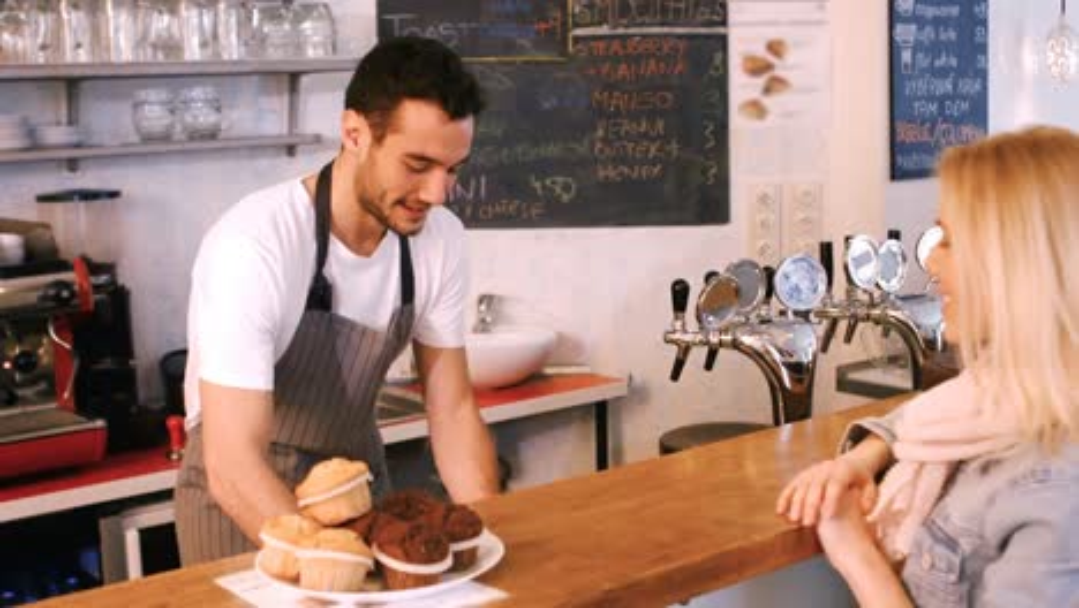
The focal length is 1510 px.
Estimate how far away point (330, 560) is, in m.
1.566
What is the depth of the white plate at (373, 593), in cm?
159.4
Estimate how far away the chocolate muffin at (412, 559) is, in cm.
158.7
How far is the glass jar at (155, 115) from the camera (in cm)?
373.2
